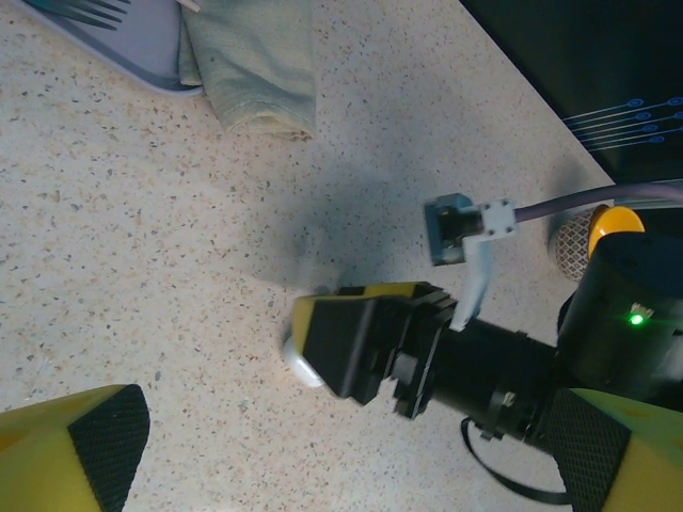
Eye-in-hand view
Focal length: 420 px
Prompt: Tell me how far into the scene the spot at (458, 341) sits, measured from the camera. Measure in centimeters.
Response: 23.3 cm

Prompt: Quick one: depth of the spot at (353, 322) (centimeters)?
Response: 22.4 cm

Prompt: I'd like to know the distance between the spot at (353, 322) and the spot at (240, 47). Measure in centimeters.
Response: 17.4 cm

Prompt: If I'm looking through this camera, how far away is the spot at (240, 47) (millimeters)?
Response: 245 mm

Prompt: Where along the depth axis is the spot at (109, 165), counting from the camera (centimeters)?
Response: 22.6 cm

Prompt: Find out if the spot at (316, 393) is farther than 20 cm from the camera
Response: Yep

